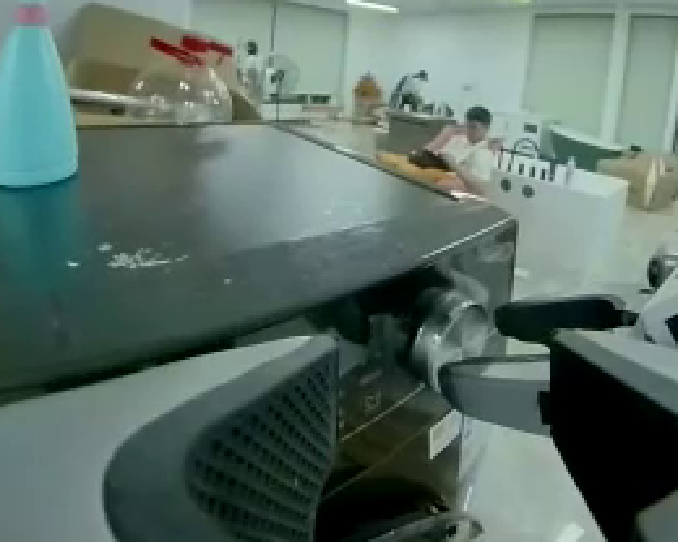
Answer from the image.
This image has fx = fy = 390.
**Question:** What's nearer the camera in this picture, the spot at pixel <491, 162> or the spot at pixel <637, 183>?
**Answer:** spot at pixel <491, 162>

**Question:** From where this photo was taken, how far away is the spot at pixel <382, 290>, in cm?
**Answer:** 22

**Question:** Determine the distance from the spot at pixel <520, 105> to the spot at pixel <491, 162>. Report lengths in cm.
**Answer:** 233

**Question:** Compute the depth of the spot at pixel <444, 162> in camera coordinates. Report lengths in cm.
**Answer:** 256

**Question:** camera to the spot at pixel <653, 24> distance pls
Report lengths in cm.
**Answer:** 297

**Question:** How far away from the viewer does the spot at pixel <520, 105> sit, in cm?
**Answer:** 422

